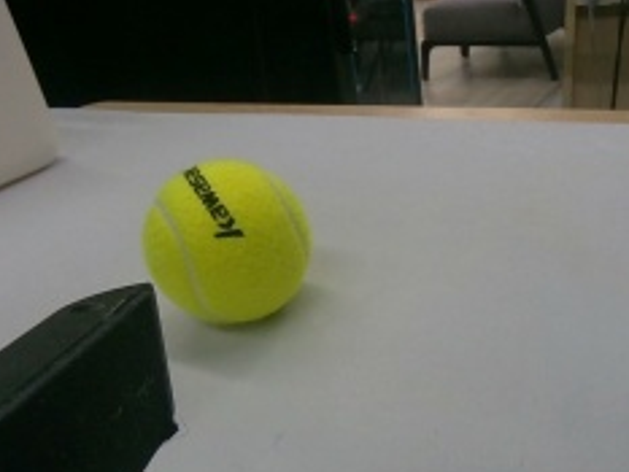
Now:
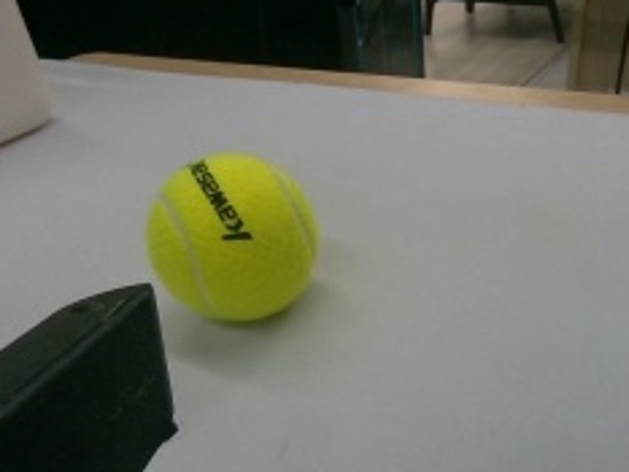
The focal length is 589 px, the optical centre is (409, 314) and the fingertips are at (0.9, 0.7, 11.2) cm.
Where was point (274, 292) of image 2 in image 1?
[268, 290]
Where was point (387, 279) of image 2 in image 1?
[381, 280]
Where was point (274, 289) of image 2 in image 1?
[268, 287]
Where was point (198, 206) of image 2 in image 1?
[191, 207]
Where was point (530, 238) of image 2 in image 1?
[524, 238]
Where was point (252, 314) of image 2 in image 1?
[248, 315]
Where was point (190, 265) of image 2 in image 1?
[184, 264]
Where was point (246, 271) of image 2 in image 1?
[240, 268]
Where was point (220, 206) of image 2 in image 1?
[211, 205]
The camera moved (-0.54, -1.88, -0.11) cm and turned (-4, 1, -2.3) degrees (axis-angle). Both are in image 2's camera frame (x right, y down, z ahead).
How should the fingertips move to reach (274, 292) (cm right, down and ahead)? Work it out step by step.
Same point in image 1: (268, 290)
Lens distortion: small
Without the rotation = (268, 290) rotated by (4, -1, 2.3) degrees = (258, 243)
Shift in y = 243 − 292 = -49 px
Pixels from centre = 243 − 314 = -71 px
Depth = (focal length × move down − pixels from centre × move ahead) / shift = (589 × (-1.88) − (-71) × (-0.11)) / (-49) = (-1107.32 − 7.81) / (-49) = -1115.13 / (-49) = 22.8 cm
Right of the camera = (x − centre x) × depth / focal length = (274 − 409) × 22.8 / 589 = -5.2 cm
Down from the camera = (y − centre y) × depth / focal length = (292 − 314) × 22.8 / 589 = -0.9 cm
From the fingertips = (right, down, depth) − fingertips = (-5.2, -0.9, 22.8) − (0.9, 0.7, 11.2) = (-6.1, -1.6, 11.6) cm
Would closing now pinch that exact spot? no
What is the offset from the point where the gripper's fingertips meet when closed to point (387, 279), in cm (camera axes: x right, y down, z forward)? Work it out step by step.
Same point in image 1: (381, 280)
Lens distortion: small
Without the rotation = (381, 280) rotated by (4, -1, 2.3) degrees = (373, 237)
Shift in y = 237 − 279 = -42 px
Pixels from centre = 237 − 314 = -77 px
Depth = (focal length × move down − pixels from centre × move ahead) / shift = (589 × (-1.88) − (-77) × (-0.11)) / (-42) = (-1107.32 − 8.47) / (-42) = -1115.79 / (-42) = 26.6 cm
Right of the camera = (x − centre x) × depth / focal length = (387 − 409) × 26.6 / 589 = -1.0 cm
Down from the camera = (y − centre y) × depth / focal length = (279 − 314) × 26.6 / 589 = -1.6 cm
From the fingertips = (right, down, depth) − fingertips = (-1.0, -1.6, 26.6) − (0.9, 0.7, 11.2) = (-1.9, -2.3, 15.4) cm
Would closing now pinch that exact spot? no
